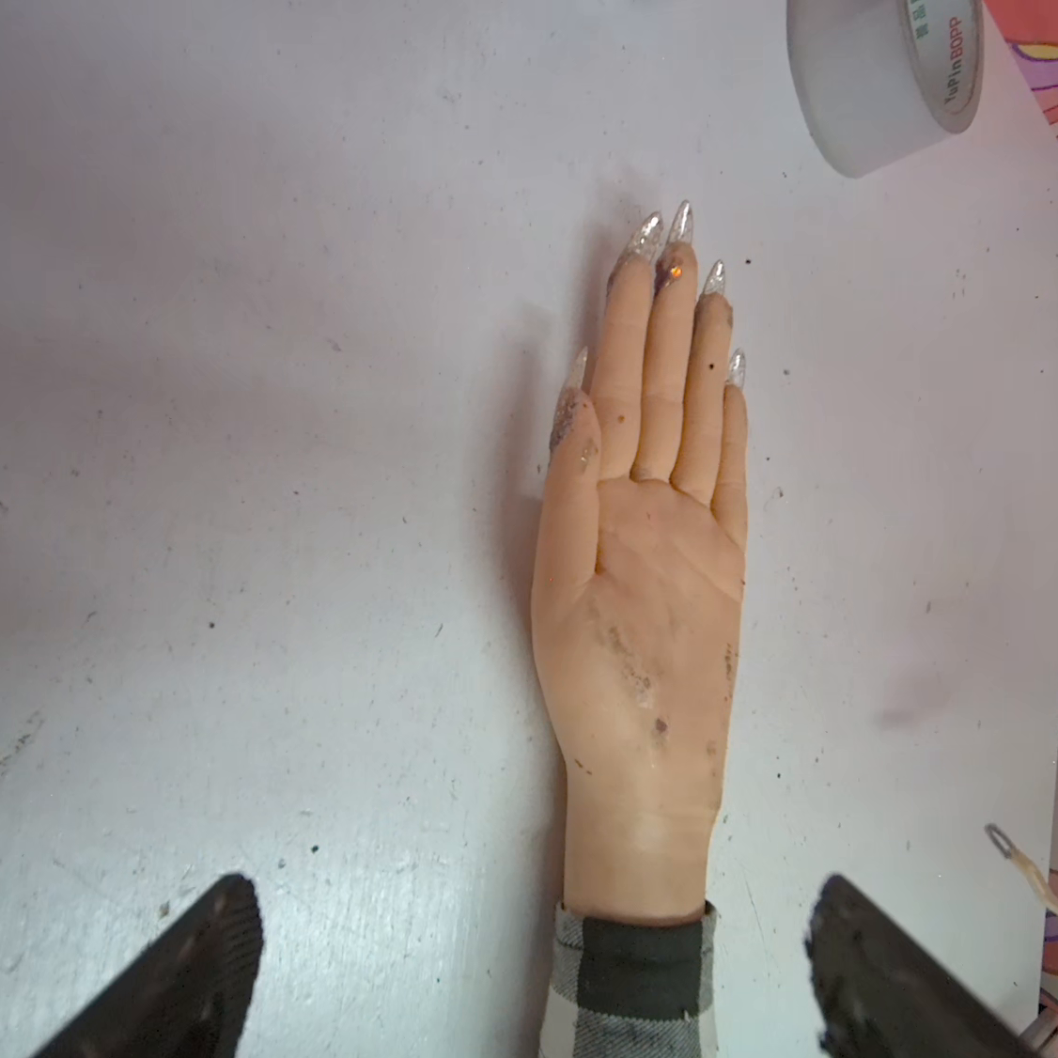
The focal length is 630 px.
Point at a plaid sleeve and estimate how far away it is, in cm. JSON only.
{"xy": [626, 1027], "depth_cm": 17.7}
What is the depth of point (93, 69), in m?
0.13
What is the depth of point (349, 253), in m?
0.16
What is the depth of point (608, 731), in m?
0.18
